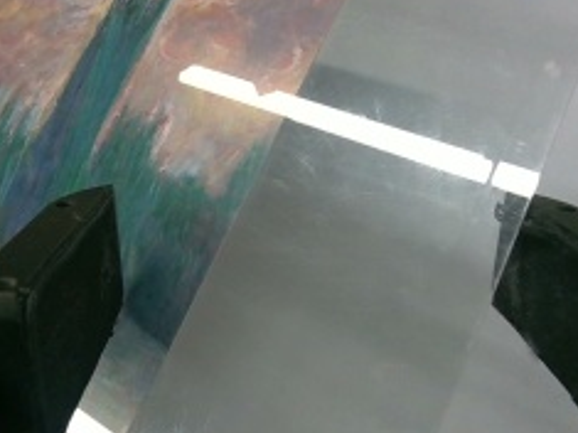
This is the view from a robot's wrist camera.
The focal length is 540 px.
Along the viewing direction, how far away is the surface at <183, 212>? 0.104 m
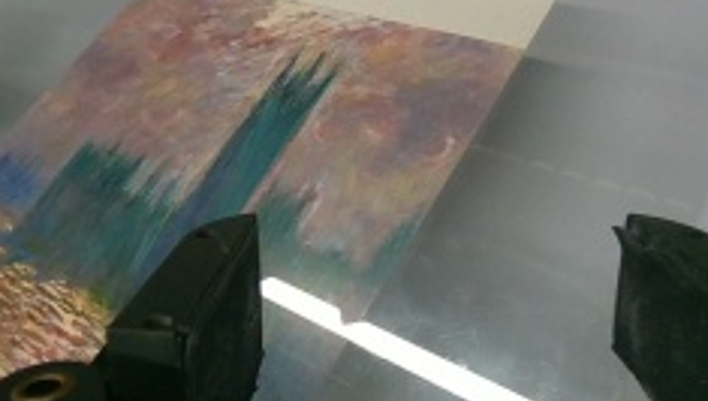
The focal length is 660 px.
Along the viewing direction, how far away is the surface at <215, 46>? 0.184 m
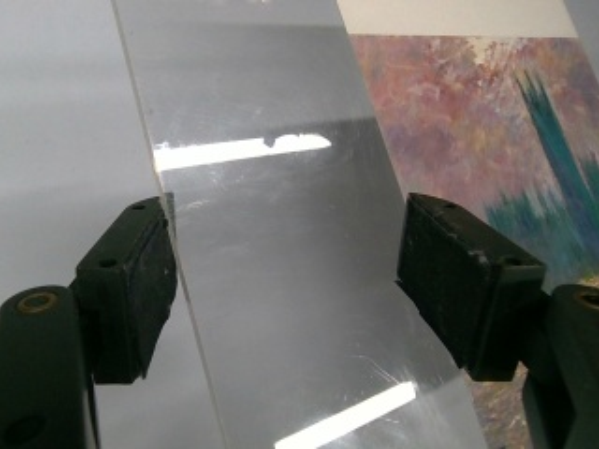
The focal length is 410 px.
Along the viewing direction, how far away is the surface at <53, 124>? 0.139 m
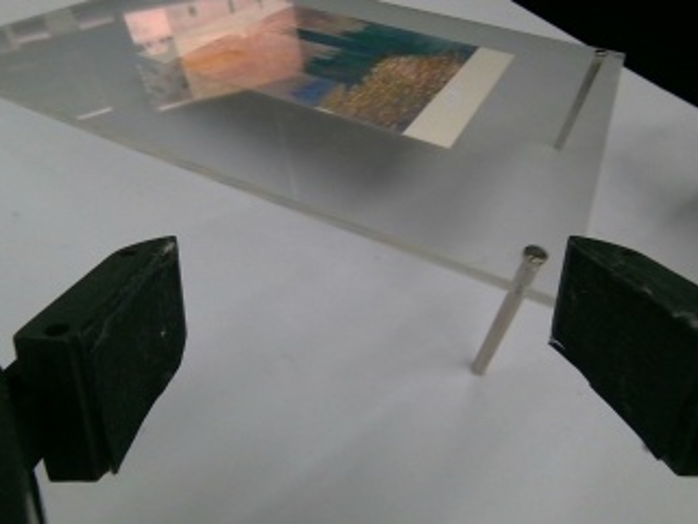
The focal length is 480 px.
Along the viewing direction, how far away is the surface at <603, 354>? 0.087 m
